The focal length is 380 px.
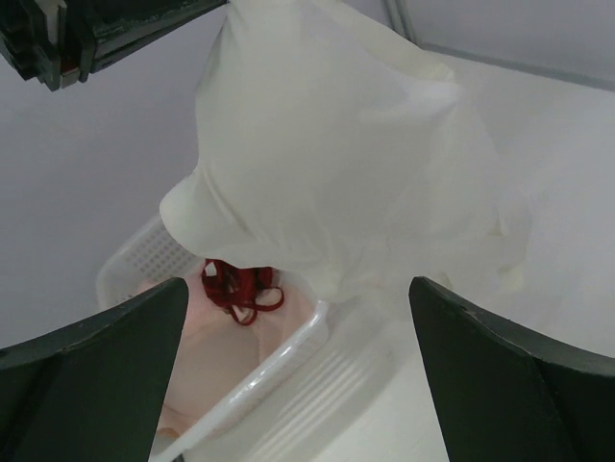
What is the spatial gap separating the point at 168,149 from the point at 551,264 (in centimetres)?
55.4

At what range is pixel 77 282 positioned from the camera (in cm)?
64.2

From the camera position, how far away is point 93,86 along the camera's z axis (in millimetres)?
511

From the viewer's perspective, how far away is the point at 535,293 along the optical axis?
38.1 centimetres

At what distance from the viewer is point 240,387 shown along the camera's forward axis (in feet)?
1.178

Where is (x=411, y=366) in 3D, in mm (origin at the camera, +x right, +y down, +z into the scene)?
(111, 140, 398)

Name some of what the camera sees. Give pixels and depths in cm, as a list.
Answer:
- bra [244,283]: 50.6 cm
- basket [258,375]: 35.6 cm

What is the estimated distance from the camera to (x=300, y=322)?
1.534ft

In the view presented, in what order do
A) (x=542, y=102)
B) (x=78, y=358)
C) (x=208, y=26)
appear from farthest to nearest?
(x=208, y=26)
(x=542, y=102)
(x=78, y=358)

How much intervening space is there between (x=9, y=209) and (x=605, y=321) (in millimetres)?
736

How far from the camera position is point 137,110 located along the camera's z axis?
21.89 inches

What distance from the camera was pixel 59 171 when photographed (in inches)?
21.34

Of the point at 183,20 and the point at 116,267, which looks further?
the point at 116,267

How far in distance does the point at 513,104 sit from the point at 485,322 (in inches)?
20.84

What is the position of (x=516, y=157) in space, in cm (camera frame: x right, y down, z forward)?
(26.7, -9.8, 47.6)

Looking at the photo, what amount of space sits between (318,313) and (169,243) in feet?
1.122

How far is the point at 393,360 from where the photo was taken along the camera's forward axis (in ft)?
1.346

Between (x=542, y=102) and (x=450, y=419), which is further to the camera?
(x=542, y=102)
